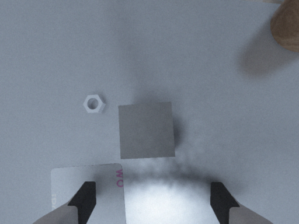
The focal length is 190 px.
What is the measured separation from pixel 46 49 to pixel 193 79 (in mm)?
118

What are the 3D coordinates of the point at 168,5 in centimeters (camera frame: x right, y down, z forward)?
(1.4, -8.2, 14.8)

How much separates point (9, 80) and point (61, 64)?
4.5 centimetres

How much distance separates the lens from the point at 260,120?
0.433 feet

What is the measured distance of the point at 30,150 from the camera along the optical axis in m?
0.15

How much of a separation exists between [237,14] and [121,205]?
6.28 inches

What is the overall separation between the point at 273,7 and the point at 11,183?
23.3cm

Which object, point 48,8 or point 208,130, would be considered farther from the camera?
point 48,8

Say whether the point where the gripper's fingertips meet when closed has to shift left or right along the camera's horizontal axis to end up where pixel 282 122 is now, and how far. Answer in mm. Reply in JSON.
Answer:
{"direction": "right", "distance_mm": 87}

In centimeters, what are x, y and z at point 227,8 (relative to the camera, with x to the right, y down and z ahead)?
(5.7, -7.6, 14.3)

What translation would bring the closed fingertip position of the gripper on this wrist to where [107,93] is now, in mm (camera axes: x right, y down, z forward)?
(-34, -68, 17)

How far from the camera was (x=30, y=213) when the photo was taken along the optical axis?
0.14m

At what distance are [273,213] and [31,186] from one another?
17.0 centimetres

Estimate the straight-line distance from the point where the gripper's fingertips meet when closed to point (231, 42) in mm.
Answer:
119

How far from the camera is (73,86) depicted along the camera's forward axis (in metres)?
0.15

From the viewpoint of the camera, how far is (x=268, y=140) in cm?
13.0

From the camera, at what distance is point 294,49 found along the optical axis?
0.13 m

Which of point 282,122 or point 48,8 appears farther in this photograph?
point 48,8

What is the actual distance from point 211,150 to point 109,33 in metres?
0.12

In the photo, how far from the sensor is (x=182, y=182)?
0.13 meters

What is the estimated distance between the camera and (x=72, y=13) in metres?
0.16

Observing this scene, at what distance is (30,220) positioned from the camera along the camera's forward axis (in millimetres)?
143

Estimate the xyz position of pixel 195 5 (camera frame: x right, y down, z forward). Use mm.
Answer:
(35, -80, 146)
